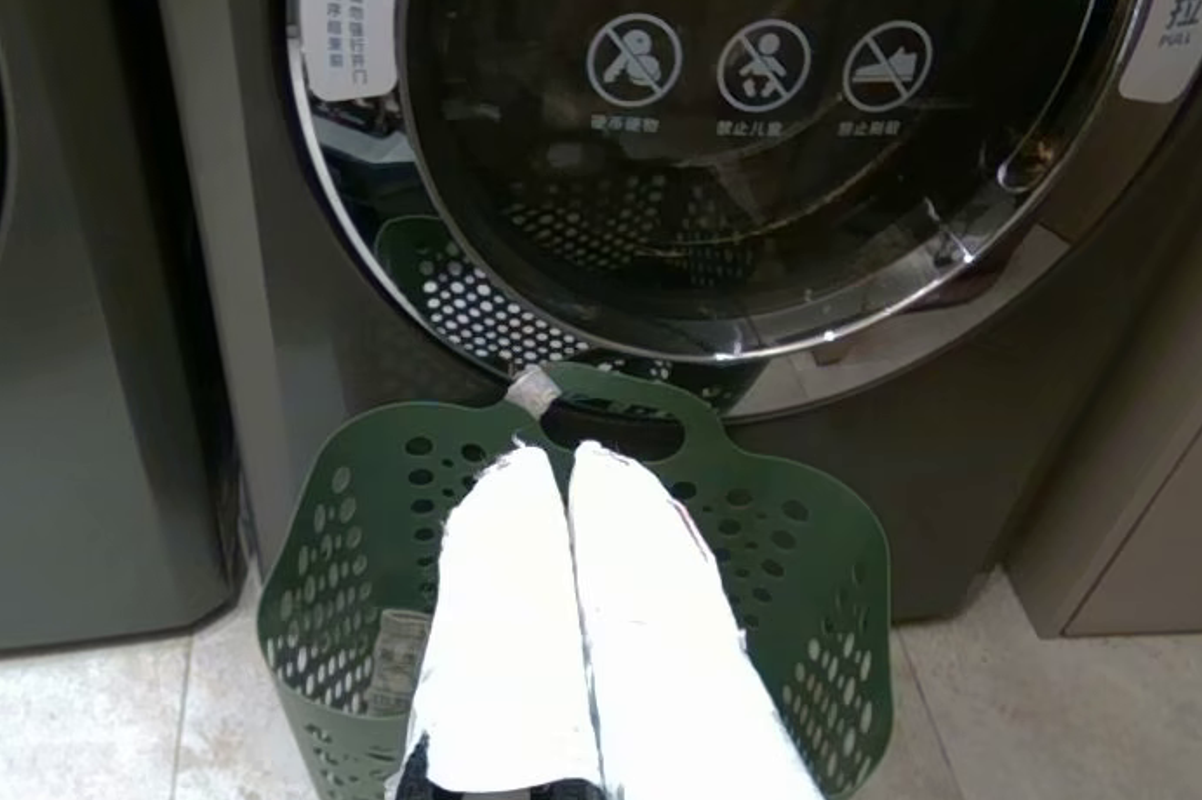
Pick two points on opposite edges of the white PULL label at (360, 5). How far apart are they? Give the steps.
Real size ≈ 5.1 cm
Endpoints: (299, 4), (394, 7)
Apparent size = sqrt((394 - 299)^2 + (7 - 4)^2) = 95 px
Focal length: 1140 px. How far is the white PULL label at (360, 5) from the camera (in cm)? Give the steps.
Depth = focal length * real size / apparent size = 1140 * 5.1 / 95 = 61.2 cm
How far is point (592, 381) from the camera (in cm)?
77.1
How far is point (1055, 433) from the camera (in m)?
0.897
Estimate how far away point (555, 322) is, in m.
0.749
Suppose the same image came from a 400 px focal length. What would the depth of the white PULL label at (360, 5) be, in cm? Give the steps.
Depth = focal length * real size / apparent size = 400 * 5.1 / 95 = 21.5 cm
